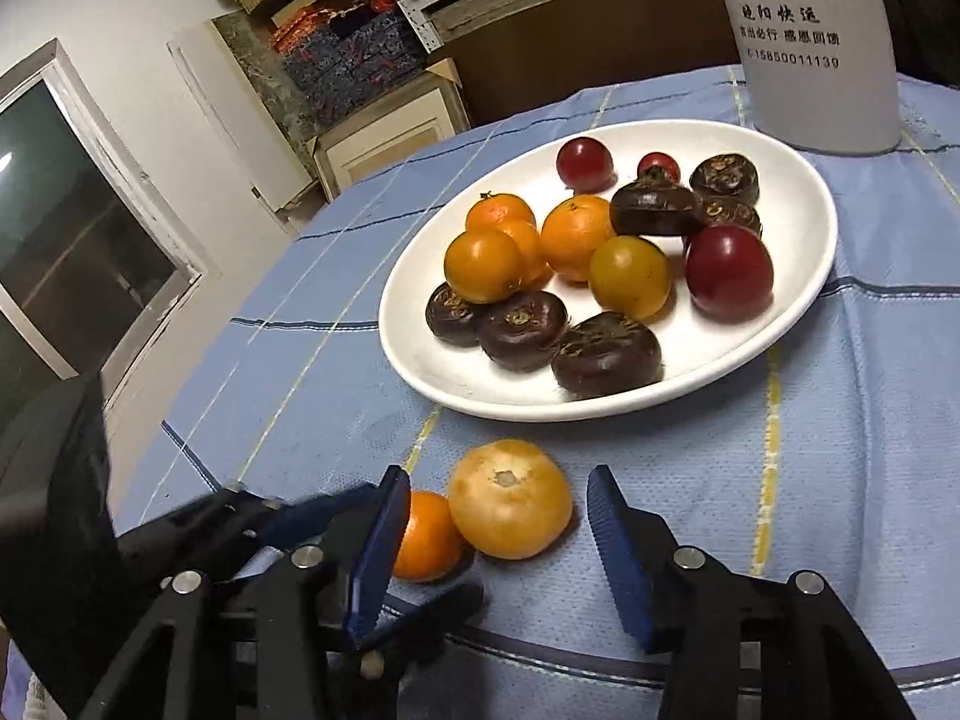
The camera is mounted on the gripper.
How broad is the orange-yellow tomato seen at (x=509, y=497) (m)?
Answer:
About 0.042m
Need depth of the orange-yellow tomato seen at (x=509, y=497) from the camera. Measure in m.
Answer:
About 0.133m
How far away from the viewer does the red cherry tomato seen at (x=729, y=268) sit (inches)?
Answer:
About 5.7in
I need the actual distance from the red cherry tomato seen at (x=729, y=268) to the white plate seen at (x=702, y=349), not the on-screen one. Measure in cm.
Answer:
About 3.5cm
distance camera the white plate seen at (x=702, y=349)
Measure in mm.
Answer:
About 160mm
